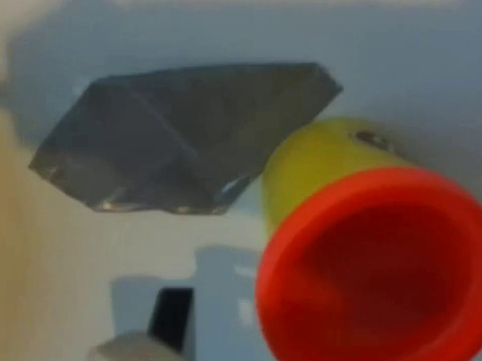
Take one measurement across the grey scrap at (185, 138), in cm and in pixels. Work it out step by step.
Actual span: about 3.9 cm
Edge pixels: (185, 66), (185, 215)
Span in the image = 215 - 66 = 149 px
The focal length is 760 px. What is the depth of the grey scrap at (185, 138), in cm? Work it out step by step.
Distance from the camera = focal length * actual span / span in the image = 760 * 3.9 / 149 = 19.9 cm
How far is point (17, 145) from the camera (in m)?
0.18
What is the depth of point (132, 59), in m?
0.18
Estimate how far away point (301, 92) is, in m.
0.18
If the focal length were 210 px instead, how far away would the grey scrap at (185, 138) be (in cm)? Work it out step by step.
Distance from the camera = focal length * actual span / span in the image = 210 * 3.9 / 149 = 5.5 cm
